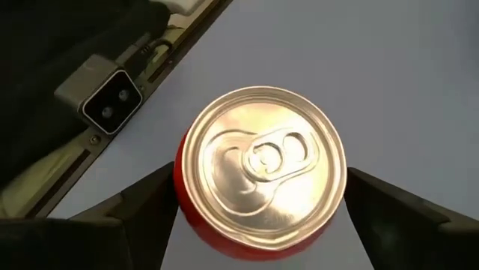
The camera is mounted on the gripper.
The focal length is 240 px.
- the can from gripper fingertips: 30 mm
